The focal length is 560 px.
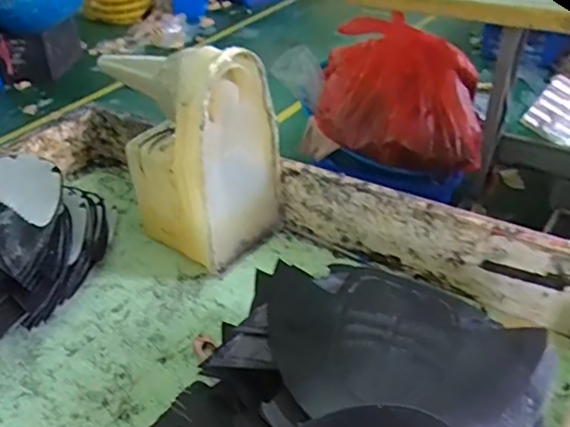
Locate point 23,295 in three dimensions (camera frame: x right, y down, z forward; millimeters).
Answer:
(-234, 73, 477)

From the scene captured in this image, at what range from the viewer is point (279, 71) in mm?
1798

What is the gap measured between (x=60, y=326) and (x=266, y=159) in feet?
0.85

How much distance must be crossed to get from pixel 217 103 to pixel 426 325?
9.75 inches

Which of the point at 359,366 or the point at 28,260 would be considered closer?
the point at 359,366

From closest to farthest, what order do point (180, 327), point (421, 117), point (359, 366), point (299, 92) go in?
point (359, 366)
point (180, 327)
point (421, 117)
point (299, 92)

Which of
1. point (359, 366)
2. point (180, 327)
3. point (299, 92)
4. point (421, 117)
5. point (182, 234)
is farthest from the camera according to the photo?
point (299, 92)

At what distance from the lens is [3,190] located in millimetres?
548

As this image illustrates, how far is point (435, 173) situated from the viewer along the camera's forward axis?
1.62 m

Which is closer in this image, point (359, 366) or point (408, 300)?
point (359, 366)

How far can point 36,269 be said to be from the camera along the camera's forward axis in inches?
18.31

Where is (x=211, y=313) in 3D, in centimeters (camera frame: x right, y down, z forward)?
(-6.9, 9.3, 51.7)

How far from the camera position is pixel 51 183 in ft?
1.73

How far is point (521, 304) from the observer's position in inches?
19.88

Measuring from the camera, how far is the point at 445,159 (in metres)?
1.53

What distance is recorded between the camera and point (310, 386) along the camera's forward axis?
0.36 metres

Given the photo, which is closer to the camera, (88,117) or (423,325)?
(423,325)

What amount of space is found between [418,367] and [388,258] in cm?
18.8

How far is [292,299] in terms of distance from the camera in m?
0.42

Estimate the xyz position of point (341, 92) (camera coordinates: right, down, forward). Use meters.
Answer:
(0.151, -0.329, 1.610)

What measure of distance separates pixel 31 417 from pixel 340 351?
0.25 meters

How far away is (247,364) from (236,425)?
42 mm

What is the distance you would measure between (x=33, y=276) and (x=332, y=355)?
10.55 inches
